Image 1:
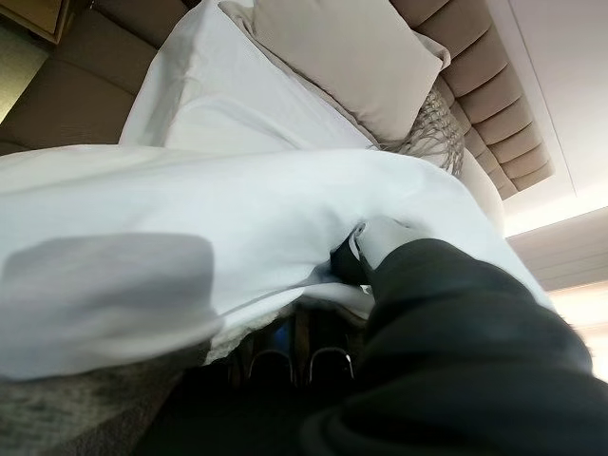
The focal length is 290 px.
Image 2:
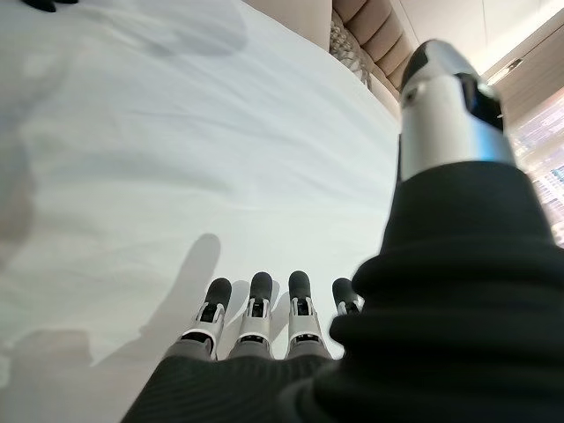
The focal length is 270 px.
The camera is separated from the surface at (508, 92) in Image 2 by 229 cm.
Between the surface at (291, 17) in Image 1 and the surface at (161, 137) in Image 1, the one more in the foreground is the surface at (161, 137) in Image 1.
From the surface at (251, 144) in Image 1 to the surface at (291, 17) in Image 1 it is 38 cm.
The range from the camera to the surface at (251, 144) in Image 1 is 49 cm.
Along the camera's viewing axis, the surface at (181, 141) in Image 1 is 41 cm out.
